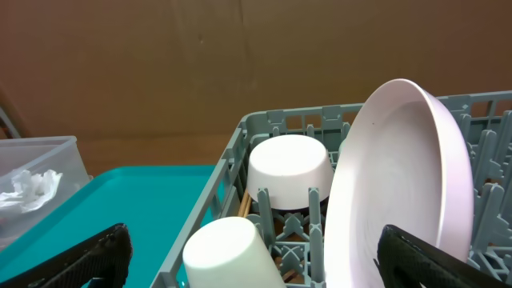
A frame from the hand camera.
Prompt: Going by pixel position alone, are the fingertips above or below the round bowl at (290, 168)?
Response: Below

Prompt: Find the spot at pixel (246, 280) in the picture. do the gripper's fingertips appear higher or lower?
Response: Higher

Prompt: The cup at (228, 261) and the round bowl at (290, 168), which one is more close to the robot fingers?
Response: The cup

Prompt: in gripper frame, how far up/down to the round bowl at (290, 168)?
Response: 0.081 m down

